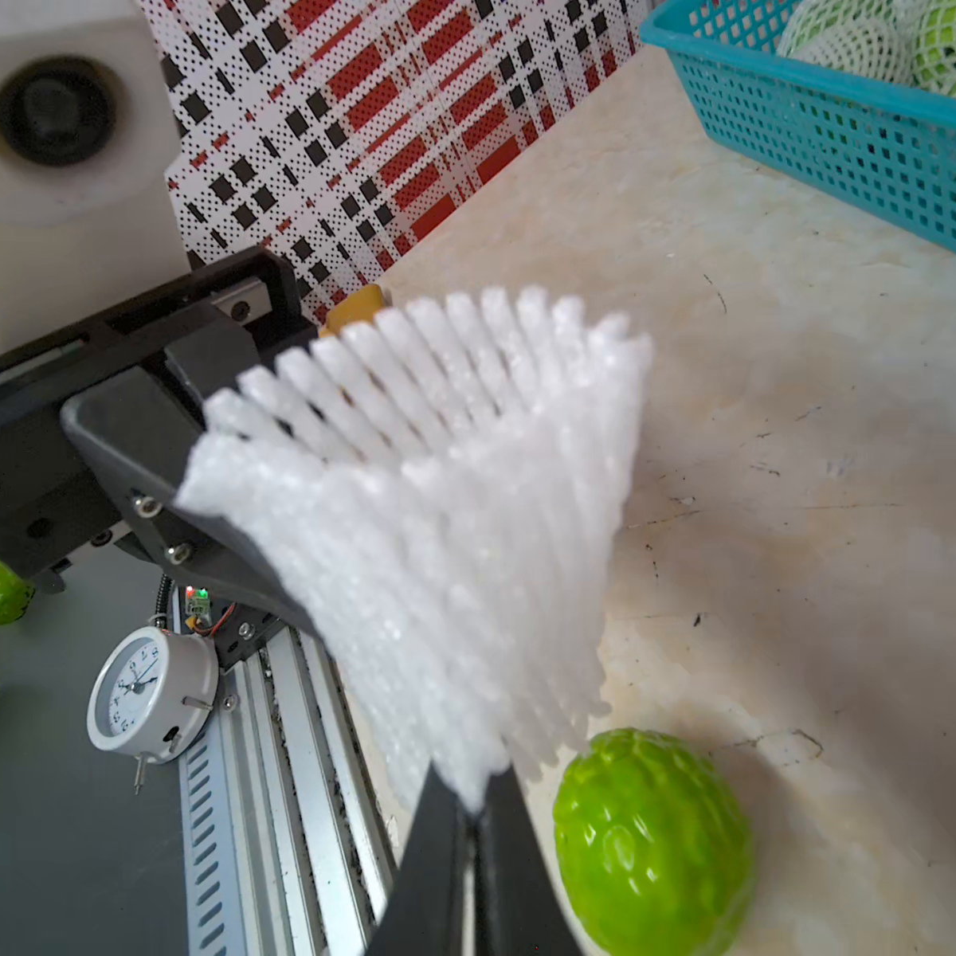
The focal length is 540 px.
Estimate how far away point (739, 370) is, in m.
0.352
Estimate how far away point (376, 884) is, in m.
0.288
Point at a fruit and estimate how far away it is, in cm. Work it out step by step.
Position in the image: (653, 831)
Edges: (556, 842), (752, 842)
Apparent span = 752 - 556 = 196 px
True span ≈ 7.1 cm
Distance from the camera = focal length * true span / apparent span = 540 * 7.1 / 196 = 19.6 cm
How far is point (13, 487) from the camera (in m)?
0.122
